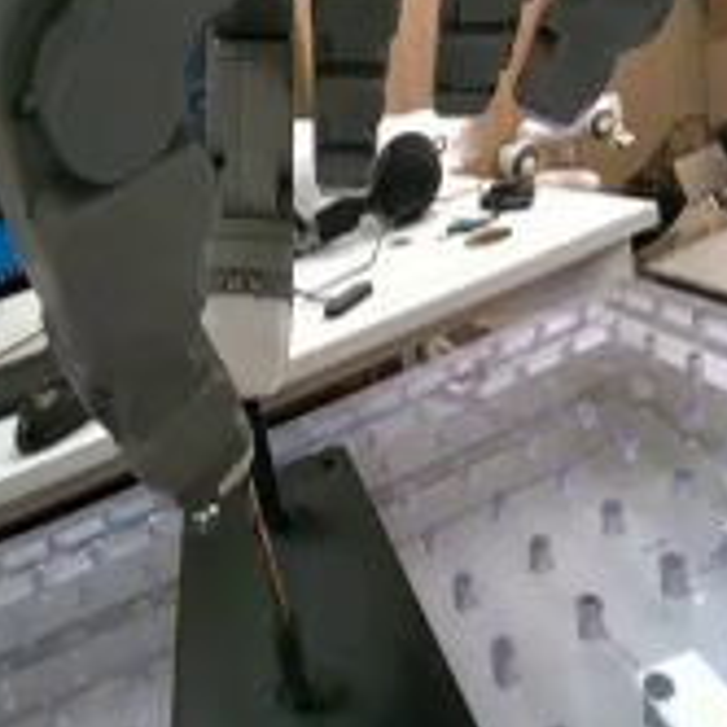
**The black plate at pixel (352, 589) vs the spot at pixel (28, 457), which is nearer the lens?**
black plate at pixel (352, 589)

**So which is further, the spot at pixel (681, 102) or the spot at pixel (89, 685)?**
spot at pixel (681, 102)

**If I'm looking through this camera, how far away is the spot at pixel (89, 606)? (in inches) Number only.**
8.7

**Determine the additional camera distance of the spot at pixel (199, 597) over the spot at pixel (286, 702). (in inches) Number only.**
1.6

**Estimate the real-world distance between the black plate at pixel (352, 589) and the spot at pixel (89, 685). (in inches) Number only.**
3.5

